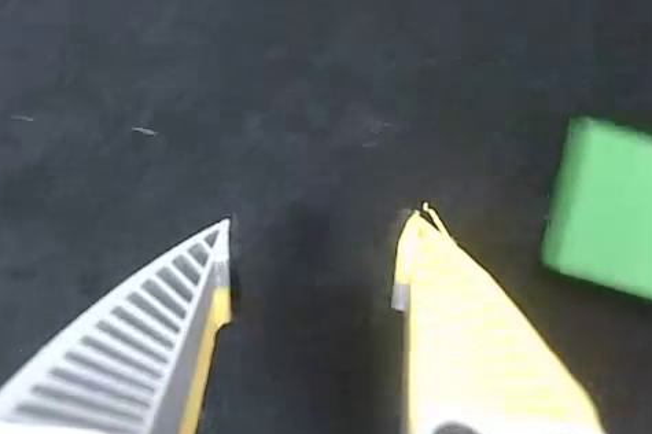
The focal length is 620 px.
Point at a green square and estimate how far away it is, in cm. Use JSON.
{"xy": [632, 212], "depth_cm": 14.8}
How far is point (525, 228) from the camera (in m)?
0.157
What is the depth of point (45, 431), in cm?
7.2
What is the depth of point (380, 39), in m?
0.153
